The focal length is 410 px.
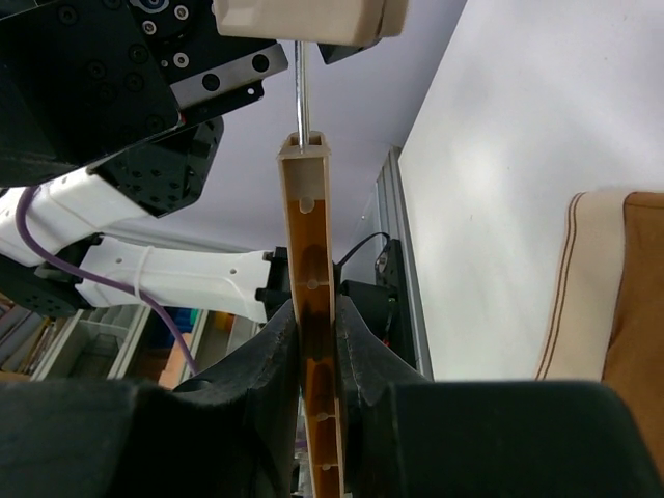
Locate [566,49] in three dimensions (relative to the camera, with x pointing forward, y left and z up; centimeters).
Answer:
(25.9, -14.9, 13.0)

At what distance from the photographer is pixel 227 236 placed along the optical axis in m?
0.798

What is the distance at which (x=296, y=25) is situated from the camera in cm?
9.0

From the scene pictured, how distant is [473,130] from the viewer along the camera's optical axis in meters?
0.376

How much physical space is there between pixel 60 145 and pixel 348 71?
494 mm

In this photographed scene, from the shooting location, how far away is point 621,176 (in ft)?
0.642

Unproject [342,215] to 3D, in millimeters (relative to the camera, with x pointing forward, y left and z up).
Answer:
(752, -16, 67)

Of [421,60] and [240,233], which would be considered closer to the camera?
[421,60]

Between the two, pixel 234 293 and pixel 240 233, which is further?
pixel 240 233

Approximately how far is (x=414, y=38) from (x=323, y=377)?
52.1 centimetres

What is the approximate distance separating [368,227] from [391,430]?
0.668 metres

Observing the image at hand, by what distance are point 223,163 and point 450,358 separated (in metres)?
0.501

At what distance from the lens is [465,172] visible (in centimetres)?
37.4

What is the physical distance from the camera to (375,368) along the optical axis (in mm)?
83

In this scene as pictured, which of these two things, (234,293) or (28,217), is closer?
(28,217)

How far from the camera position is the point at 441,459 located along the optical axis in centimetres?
3.0

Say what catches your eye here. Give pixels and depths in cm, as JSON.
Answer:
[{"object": "waistband", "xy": [581, 280], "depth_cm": 20.7}, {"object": "bar", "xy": [311, 311], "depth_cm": 12.2}]

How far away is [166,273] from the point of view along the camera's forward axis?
0.426m
